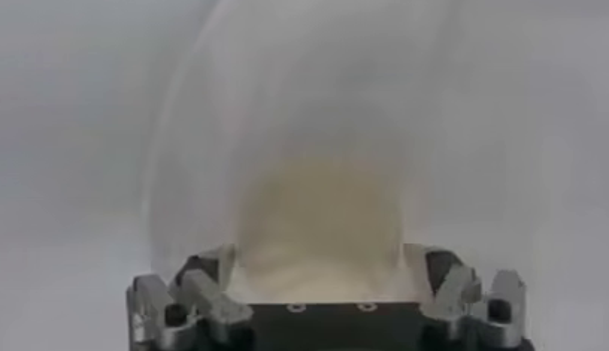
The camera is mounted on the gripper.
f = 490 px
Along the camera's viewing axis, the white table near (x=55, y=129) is 22.8 centimetres out.
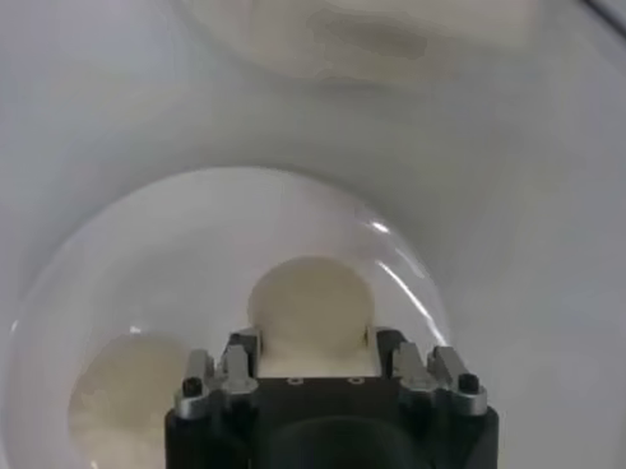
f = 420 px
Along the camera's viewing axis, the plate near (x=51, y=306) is 26.1 centimetres out.
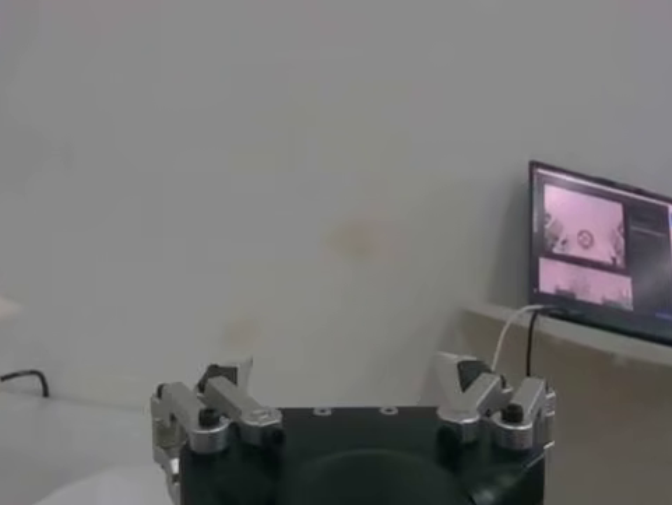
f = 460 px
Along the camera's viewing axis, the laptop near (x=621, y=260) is 78.8 centimetres out.
